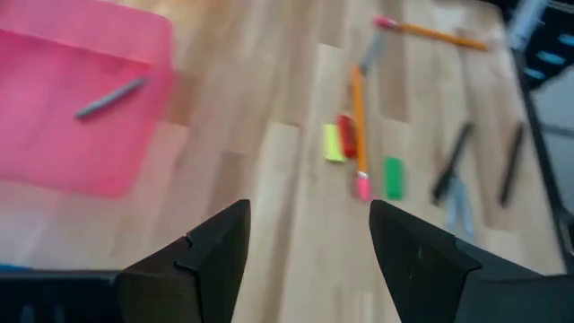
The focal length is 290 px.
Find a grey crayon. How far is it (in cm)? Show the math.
Position in the image: (96, 106)
Edge pixels: (76, 117), (146, 79)
Size in the image = √((146 - 76)² + (117 - 79)²) = 80 px
True size ≈ 8.2 cm
Depth = focal length · true size / size in the image = 290 · 8.2 / 80 = 29.7 cm
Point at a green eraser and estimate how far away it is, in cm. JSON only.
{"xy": [393, 162], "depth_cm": 34.3}
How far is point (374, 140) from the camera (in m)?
0.36
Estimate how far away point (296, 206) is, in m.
0.30
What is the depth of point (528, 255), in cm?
32.6
